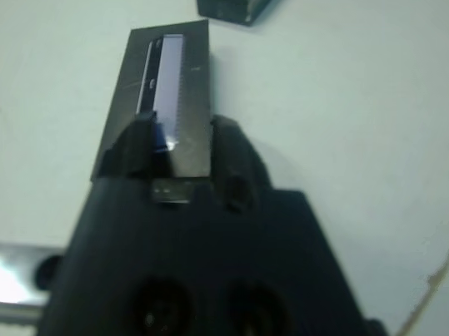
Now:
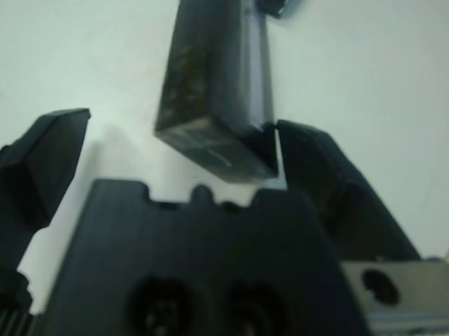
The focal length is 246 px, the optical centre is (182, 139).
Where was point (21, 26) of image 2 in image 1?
[29, 71]
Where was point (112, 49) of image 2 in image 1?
[92, 79]
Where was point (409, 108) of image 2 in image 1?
[397, 96]
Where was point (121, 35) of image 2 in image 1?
[101, 66]
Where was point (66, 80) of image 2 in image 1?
[53, 109]
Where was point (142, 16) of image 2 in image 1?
[121, 47]
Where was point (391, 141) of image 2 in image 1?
[367, 136]
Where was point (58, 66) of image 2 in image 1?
[50, 98]
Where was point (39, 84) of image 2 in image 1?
[33, 115]
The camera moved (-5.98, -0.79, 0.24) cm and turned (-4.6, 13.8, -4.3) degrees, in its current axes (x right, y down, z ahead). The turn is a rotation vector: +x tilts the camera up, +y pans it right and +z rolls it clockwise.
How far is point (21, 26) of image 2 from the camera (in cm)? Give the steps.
Same point in image 1: (29, 71)
Lens distortion: small
Corrected for the turn = (29, 71) rotated by (4.6, -13.8, 4.3) degrees = (-69, 15)
Shift in x = -69 - 21 = -90 px
Pixels from centre = -69 - 182 = -251 px
Depth = (focal length × move right - pixels from centre × move ahead) / shift = (246 × (-5.98) - (-251) × 0.24) / (-90) = (-1471.08 - (-60.24)) / (-90) = -1410.84 / (-90) = 15.7 cm
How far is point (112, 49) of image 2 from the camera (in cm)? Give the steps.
Same point in image 1: (92, 79)
Lens distortion: small
Corrected for the turn = (92, 79) rotated by (4.6, -13.8, 4.3) degrees = (20, 38)
Shift in x = 20 - 112 = -92 px
Pixels from centre = 20 - 182 = -162 px
Depth = (focal length × move right - pixels from centre × move ahead) / shift = (246 × (-5.98) - (-162) × 0.24) / (-92) = (-1471.08 - (-38.88)) / (-92) = -1432.2 / (-92) = 15.6 cm
